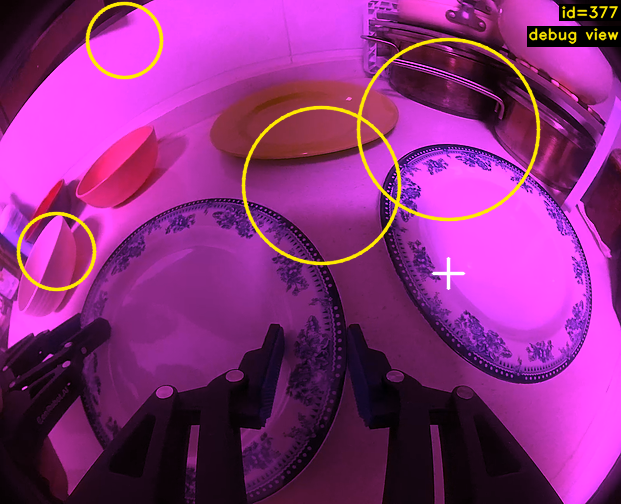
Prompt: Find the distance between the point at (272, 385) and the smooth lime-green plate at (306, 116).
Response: 0.269 m

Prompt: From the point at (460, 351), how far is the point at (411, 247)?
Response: 0.066 m

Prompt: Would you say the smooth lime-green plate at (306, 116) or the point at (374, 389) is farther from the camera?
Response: the smooth lime-green plate at (306, 116)

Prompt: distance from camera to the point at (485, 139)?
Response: 0.210 m

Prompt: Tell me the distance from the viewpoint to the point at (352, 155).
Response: 0.195 m

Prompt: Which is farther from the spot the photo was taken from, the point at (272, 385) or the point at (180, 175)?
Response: the point at (180, 175)

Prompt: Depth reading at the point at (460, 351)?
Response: 0.097 m

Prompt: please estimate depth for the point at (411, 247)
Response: 0.132 m

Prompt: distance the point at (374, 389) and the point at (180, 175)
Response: 0.256 m

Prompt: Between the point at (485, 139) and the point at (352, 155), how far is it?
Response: 0.190 m

